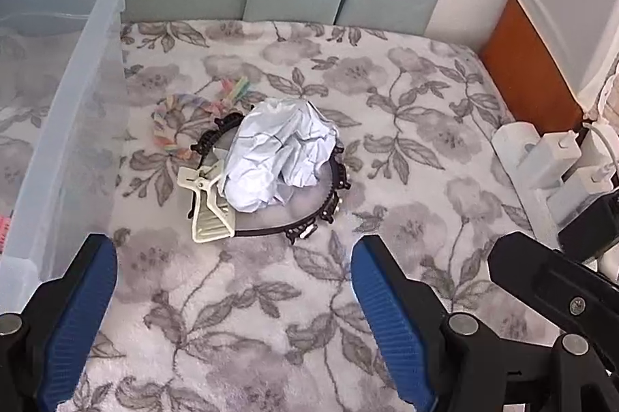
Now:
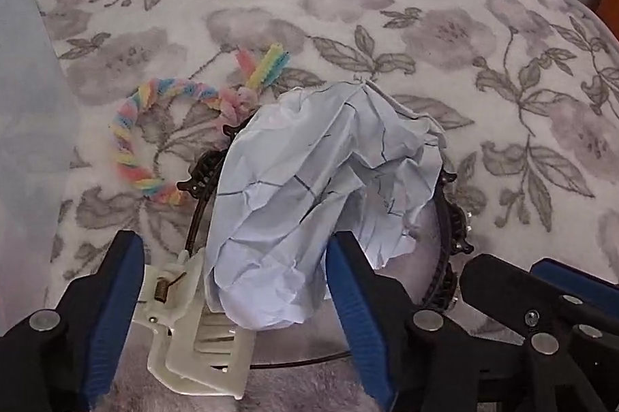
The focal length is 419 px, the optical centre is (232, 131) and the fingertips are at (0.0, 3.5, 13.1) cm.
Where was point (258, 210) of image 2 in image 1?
[260, 145]
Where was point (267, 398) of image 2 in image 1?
[236, 253]
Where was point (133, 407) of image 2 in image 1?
[163, 259]
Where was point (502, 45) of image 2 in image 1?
[391, 79]
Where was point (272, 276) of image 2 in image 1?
[260, 174]
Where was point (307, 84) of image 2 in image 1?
[261, 100]
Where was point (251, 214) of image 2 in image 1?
[256, 146]
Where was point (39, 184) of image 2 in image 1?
[105, 148]
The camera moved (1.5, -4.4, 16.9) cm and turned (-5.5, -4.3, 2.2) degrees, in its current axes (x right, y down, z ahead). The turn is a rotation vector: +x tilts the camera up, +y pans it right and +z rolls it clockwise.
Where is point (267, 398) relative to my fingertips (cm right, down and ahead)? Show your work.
Same point in image 1: (236, 253)
Lens distortion: too large to triangulate
Depth ~ 14.1 cm
Right of the camera ~ 1.4 cm
Down from the camera ~ 10.6 cm
From the fingertips = (right, down, depth) - fingertips = (1.4, 10.6, 14.1) - (0.0, 3.5, 13.1) = (1.4, 7.1, 1.0) cm
Would closing now pinch that exact spot? no
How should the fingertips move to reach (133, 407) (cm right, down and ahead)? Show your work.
Same point in image 1: (163, 259)
Lens distortion: too large to triangulate
Depth ~ 14.0 cm
Right of the camera ~ -4.0 cm
Down from the camera ~ 11.2 cm
From the fingertips = (right, down, depth) - fingertips = (-4.0, 11.2, 14.0) - (0.0, 3.5, 13.1) = (-4.0, 7.7, 0.9) cm
Would closing now pinch that exact spot? no
